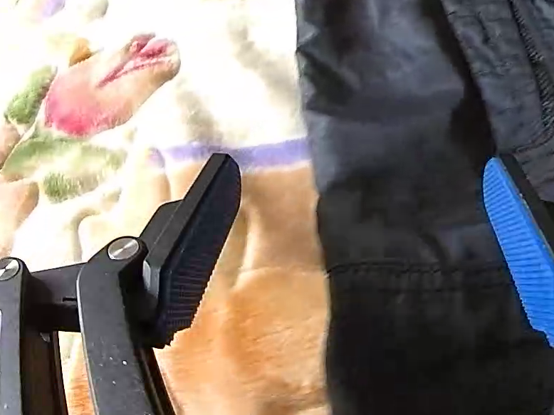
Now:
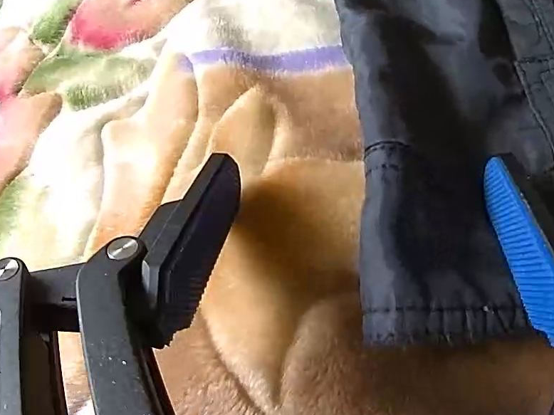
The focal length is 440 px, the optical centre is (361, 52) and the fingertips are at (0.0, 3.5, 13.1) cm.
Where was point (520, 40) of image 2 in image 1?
[500, 127]
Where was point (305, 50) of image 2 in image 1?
[276, 142]
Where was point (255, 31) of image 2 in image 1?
[225, 121]
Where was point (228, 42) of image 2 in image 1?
[199, 135]
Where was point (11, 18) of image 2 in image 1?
out of view
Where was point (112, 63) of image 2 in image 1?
[85, 151]
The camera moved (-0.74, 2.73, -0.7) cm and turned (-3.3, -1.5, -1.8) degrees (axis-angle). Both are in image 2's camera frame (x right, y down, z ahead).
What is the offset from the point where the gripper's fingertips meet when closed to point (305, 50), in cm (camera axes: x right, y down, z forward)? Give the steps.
In image 1: (276, 142)
Lens distortion: small
Corrected for the turn = (276, 142) rotated by (3.3, 1.5, 1.8) degrees = (286, 113)
Parallax in y = 113 − 50 = 63 px
Pixels from centre = 113 − 52 = 61 px
Depth = (focal length × move down − pixels from centre × move ahead) ÷ parallax = (440 × 2.73 − 61 × (-0.7)) ÷ 63 = (1201.2 − (-42.7)) ÷ 63 = 1243.9 ÷ 63 = 19.7 cm
Right of the camera = (x − centre x) × depth ÷ focal length = (305 − 361) × 19.7 ÷ 440 = -2.5 cm
Down from the camera = (y − centre y) × depth ÷ focal length = (50 − 52) × 19.7 ÷ 440 = -0.1 cm
From the fingertips = (right, down, depth) − fingertips = (-2.5, -0.1, 19.7) − (0.0, 3.5, 13.1) = (-2.5, -3.6, 6.6) cm
Would the fingertips close on that exact spot? no
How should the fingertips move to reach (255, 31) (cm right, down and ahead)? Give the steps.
In image 1: (225, 121)
Lens distortion: small
Corrected for the turn = (225, 121) rotated by (3.3, 1.5, 1.8) degrees = (237, 91)
Parallax in y = 91 − 31 = 60 px
Pixels from centre = 91 − 52 = 39 px
Depth = (focal length × move down − pixels from centre × move ahead) ÷ parallax = (440 × 2.73 − 39 × (-0.7)) ÷ 60 = (1201.2 − (-27.3)) ÷ 60 = 1228.5 ÷ 60 = 20.5 cm
Right of the camera ≈ -5.1 cm
Down from the camera ≈ -1.0 cm
From the fingertips = (right, down, depth) − fingertips = (-5.1, -1.0, 20.5) − (0.0, 3.5, 13.1) = (-5.1, -4.5, 7.4) cm
Would the fingertips close on that exact spot? no
